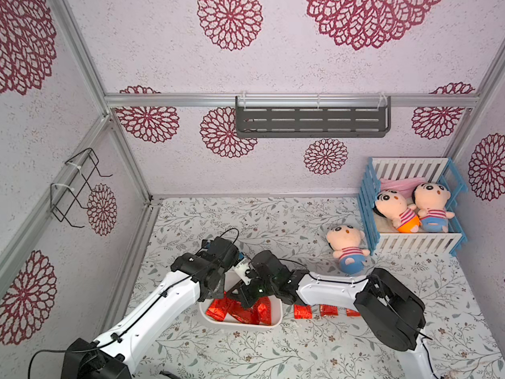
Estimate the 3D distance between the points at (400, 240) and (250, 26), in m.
0.80
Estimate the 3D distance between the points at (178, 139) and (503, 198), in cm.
107.7
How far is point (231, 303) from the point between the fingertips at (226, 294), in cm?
3.4
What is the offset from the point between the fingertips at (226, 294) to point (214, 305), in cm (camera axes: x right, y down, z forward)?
-2.7, 2.5, -3.1
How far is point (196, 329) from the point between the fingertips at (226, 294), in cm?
14.2
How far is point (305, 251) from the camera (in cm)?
106.8
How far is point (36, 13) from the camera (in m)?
0.70
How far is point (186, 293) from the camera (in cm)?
52.8
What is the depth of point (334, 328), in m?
0.89
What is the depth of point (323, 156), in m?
1.15
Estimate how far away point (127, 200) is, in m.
1.15
